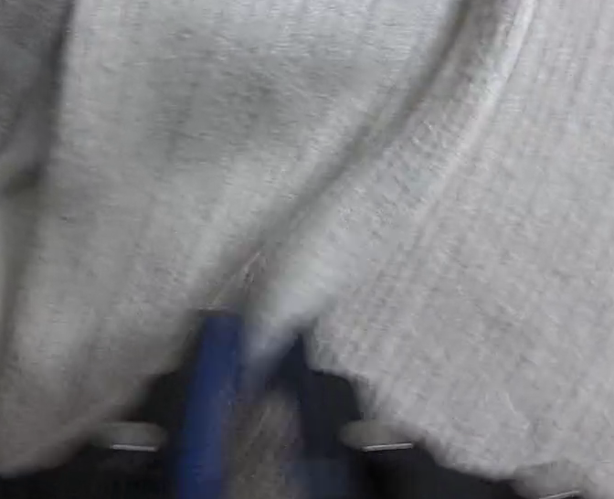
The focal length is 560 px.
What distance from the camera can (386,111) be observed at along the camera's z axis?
0.420ft

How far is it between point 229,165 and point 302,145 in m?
0.018

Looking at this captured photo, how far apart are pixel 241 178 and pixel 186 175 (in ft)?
0.046

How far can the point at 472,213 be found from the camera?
12.7 centimetres

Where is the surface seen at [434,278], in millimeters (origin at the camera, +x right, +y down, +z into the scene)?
(30, 7, 130)

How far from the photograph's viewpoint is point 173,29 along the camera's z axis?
0.126 meters

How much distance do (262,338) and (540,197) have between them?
0.238ft

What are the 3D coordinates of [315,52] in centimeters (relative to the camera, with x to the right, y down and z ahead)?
(0.2, -4.5, 12.4)

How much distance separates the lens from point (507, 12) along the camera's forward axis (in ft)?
0.393

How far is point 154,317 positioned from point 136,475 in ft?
0.220

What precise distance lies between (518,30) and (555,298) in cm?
6.4

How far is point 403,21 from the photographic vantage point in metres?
0.124

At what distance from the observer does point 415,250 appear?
0.129 m

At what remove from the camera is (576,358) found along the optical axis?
12.4cm

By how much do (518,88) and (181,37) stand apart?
82 mm

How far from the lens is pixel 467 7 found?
12.4 cm

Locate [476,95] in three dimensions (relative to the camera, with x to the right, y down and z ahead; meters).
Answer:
(0.039, -0.034, 0.122)

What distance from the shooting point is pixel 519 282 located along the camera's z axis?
12.7 cm
